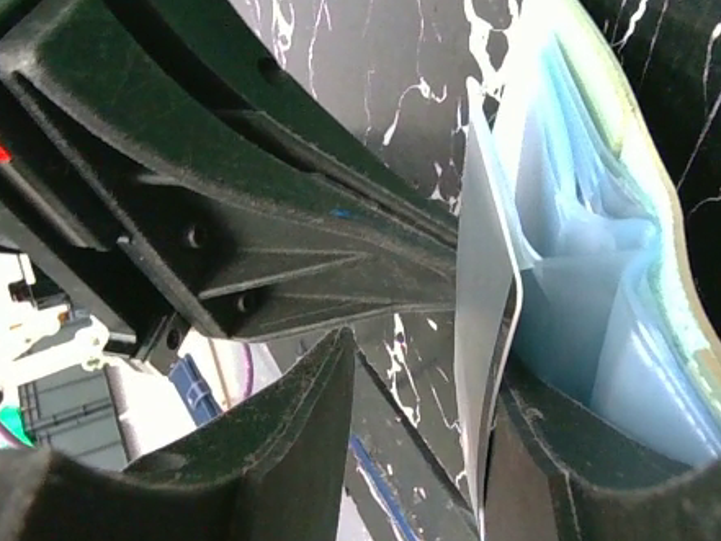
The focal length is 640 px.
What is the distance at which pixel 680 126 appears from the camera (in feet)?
0.386

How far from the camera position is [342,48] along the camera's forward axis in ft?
0.808

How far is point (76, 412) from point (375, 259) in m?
2.886

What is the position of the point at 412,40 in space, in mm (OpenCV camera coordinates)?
(17, -72, 198)

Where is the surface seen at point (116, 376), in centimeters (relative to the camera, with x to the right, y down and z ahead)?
(-106.6, 46.7, 292.9)

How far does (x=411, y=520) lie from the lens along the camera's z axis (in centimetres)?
32.6

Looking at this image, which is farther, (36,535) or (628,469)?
(628,469)

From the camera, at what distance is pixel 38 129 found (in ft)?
0.433

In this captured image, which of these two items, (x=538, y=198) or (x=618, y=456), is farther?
(x=538, y=198)

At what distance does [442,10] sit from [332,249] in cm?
7.7

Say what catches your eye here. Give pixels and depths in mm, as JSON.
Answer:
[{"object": "credit card", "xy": [483, 277], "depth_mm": 133}, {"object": "holder", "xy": [638, 268], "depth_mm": 101}]

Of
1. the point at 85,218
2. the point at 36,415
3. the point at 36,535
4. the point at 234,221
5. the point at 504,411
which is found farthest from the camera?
the point at 36,415

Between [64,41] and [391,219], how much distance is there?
7.7 centimetres

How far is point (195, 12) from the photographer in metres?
0.145

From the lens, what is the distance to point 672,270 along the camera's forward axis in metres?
0.097

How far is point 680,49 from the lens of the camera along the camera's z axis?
113 millimetres

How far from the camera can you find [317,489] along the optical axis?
9.8 cm

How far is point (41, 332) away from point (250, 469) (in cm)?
151.5
